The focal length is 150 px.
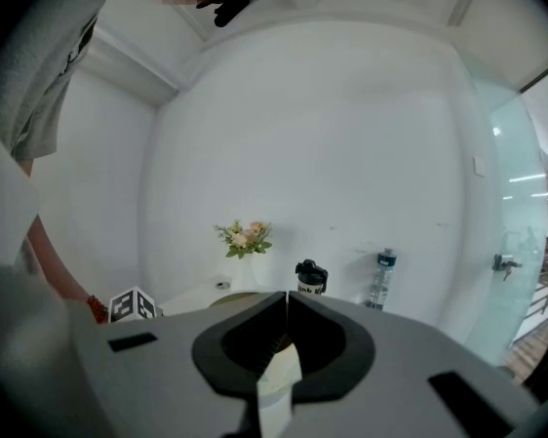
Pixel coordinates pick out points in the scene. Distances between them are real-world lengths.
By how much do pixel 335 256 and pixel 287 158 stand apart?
1.526ft

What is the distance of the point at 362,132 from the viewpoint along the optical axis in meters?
0.502

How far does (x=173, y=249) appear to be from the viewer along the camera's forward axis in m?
0.889

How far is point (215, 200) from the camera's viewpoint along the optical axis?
750 mm

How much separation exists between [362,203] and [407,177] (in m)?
0.227

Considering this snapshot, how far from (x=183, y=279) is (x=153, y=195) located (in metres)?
0.680

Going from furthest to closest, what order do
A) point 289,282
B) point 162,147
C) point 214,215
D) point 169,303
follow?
point 162,147, point 214,215, point 289,282, point 169,303

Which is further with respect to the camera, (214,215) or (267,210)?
(214,215)

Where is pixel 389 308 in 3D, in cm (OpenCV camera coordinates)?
(49.1, 39.2, 46.4)

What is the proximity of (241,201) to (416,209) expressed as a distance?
2.535 ft

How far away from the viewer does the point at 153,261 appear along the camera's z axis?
1000 mm

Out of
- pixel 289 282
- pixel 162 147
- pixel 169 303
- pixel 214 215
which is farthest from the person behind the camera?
pixel 162 147

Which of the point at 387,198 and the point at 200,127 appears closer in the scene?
the point at 387,198

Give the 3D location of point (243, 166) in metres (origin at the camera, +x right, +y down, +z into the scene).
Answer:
(-0.152, -0.256, 0.692)

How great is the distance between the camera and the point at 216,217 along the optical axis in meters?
0.749

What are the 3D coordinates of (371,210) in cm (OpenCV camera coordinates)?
(38.2, -3.5, 50.2)

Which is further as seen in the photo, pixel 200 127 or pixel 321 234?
pixel 200 127

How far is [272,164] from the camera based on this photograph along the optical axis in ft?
2.102

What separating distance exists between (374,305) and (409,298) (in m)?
0.190

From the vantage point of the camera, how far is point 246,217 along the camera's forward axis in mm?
688

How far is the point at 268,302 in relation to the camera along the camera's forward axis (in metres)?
0.085

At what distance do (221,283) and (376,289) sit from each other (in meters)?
0.674

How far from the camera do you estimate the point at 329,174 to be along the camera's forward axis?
55.7cm
